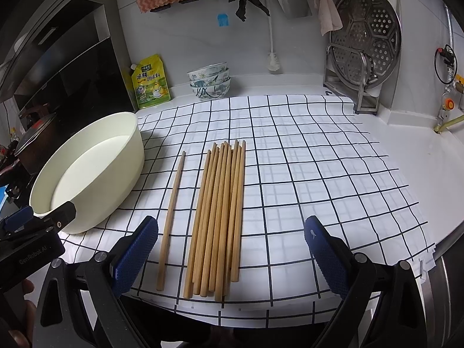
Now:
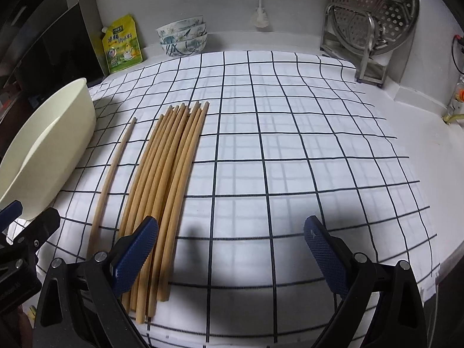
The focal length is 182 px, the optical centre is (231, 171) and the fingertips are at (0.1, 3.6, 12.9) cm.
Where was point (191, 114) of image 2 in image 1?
[234, 150]
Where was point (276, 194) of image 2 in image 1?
[304, 203]
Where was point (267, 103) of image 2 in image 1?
[289, 140]
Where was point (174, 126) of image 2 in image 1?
[223, 159]
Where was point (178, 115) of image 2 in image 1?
[224, 151]
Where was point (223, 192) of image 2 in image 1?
[269, 204]
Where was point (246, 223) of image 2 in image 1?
[288, 222]
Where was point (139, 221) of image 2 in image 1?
[212, 228]
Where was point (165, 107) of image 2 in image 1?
[209, 143]
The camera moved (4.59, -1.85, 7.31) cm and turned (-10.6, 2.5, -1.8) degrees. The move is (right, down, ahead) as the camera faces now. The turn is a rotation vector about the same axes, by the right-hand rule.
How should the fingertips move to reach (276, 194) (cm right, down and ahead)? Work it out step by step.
Same point in image 1: (304, 203)
Lens distortion: small
Corrected for the turn = (304, 203) rotated by (10.6, -2.5, 1.8) degrees = (293, 171)
Parallax in y = 171 − 194 = -23 px
Pixels from centre = 171 − 171 = 0 px
Depth = (focal length × move down − pixels from centre × move ahead) / parallax = (182 × (-1.85) − 0 × 7.31) / (-23) = (-336.7 − 0) / (-23) = -336.7 / (-23) = 14.6 cm
Right of the camera = (x − centre x) × depth / focal length = (276 − 231) × 14.6 / 182 = 3.6 cm
Down from the camera = (y − centre y) × depth / focal length = (194 − 171) × 14.6 / 182 = 1.8 cm
Offset = (right, down, depth) − fingertips = (3.6, 1.8, 14.6) − (0.1, 3.6, 12.9) = (3.5, -1.8, 1.7) cm
Between the fingers? no
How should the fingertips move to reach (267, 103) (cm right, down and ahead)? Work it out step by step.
Same point in image 1: (289, 140)
Lens distortion: too large to triangulate
Depth ≈ 23.6 cm
Right of the camera ≈ 5.1 cm
Down from the camera ≈ -9.4 cm
Offset = (right, down, depth) − fingertips = (5.1, -9.4, 23.6) − (0.1, 3.6, 12.9) = (5.0, -13.0, 10.7) cm
Between the fingers? no
